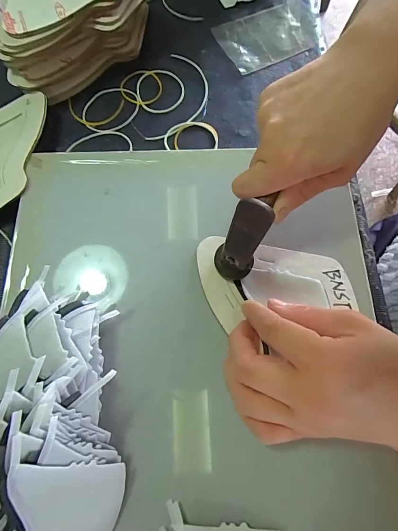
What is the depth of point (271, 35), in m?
0.36
